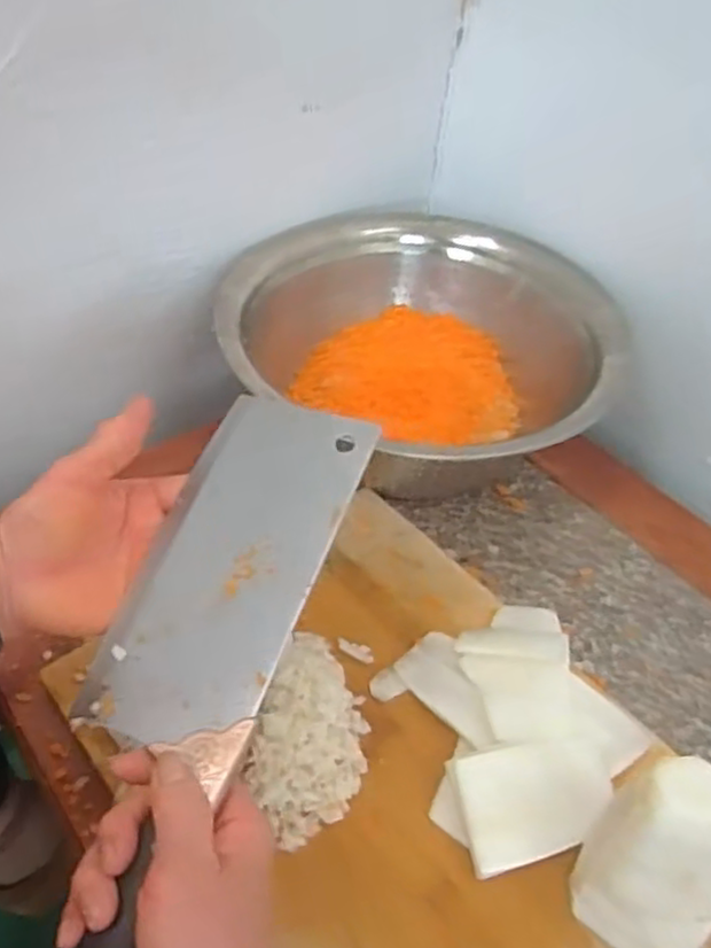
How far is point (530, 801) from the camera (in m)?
0.407
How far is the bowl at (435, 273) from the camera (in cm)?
62.7
